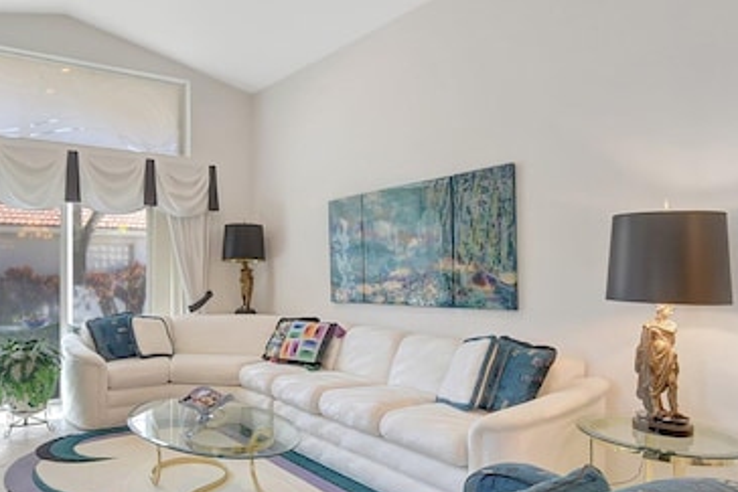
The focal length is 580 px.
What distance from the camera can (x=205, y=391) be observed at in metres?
3.41

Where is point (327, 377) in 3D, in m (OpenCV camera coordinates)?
(-0.30, 0.91, 3.96)

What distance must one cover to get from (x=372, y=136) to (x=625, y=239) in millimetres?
2455

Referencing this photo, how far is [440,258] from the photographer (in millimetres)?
4038

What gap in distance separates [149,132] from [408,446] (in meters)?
4.08

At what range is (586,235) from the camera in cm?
332

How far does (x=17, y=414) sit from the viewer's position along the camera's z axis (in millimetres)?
4153

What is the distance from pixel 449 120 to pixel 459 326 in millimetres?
1393

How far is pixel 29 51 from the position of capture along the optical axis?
482 centimetres

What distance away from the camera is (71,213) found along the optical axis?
5.06 m

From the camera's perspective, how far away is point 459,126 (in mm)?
4001

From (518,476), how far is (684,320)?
166 cm

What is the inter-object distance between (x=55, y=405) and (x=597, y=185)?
184 inches

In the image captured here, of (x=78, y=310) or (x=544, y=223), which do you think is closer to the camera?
(x=544, y=223)

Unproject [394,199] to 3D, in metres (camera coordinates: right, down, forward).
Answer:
(0.16, -0.34, 4.37)

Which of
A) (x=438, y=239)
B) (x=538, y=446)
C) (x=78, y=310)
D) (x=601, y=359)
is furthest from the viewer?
(x=78, y=310)

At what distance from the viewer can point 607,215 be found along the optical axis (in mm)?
3230

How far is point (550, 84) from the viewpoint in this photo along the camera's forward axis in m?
3.49

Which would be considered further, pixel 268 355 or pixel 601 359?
pixel 268 355

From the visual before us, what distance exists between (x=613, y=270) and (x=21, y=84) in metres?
4.88

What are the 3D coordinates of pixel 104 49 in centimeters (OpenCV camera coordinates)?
(-248, -183, 521)

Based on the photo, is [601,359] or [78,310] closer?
[601,359]

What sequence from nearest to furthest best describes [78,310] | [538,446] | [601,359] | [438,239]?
[538,446] < [601,359] < [438,239] < [78,310]
